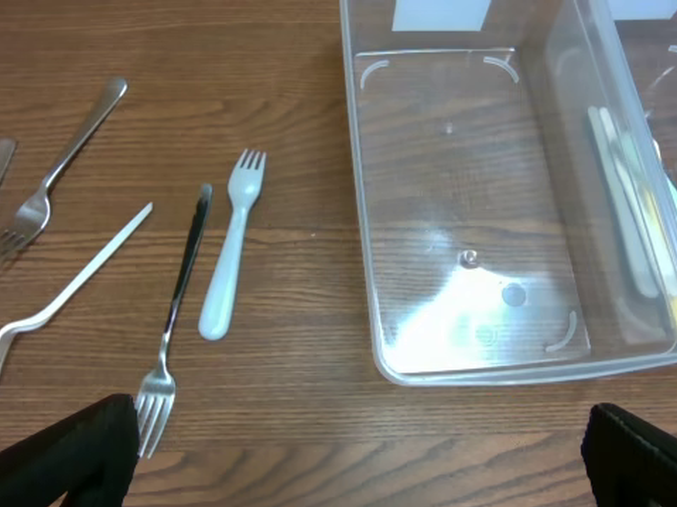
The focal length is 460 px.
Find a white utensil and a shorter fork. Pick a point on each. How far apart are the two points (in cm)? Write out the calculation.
White utensil: at (33, 322), depth ≈ 32.3 cm
Shorter fork: at (159, 386), depth ≈ 31.6 cm
Offset across the image ≈ 10.3 cm
Depth offset = 32.3 - 31.6 = 0.7 cm
Distance = √(offset across the image² + depth offset²) = √(10.3² + 0.7²) = 10.3 cm
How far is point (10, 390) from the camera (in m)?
0.311
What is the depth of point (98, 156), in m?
0.375
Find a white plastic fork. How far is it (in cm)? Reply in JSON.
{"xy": [243, 189], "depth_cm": 36.2}
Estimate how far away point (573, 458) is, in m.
0.315
